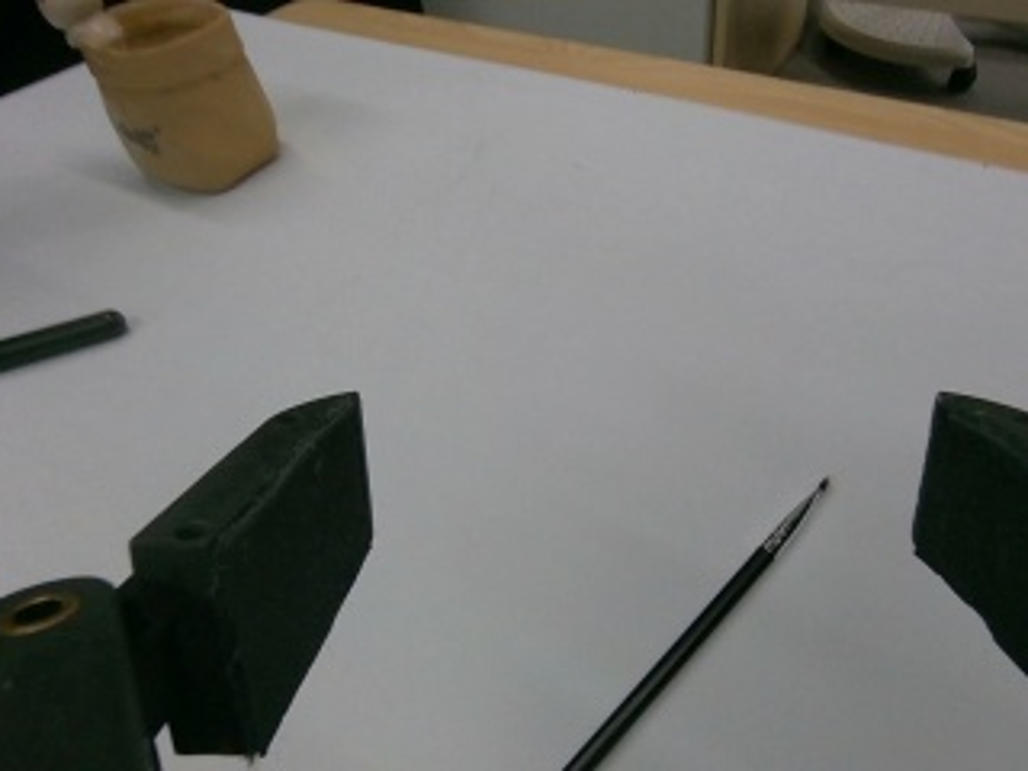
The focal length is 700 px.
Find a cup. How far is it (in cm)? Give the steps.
Position in the image: (191, 114)
Opposite edges: (115, 122), (249, 62)
Apparent size = sqrt((249 - 115)^2 + (122 - 62)^2) = 147 px
Actual size ≈ 7.4 cm
Distance = focal length * actual size / apparent size = 700 * 7.4 / 147 = 35.2 cm
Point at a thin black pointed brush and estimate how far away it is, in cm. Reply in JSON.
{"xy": [679, 653], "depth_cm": 19.4}
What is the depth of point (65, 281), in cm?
33.3
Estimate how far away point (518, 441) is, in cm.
24.9
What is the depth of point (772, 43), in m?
1.690
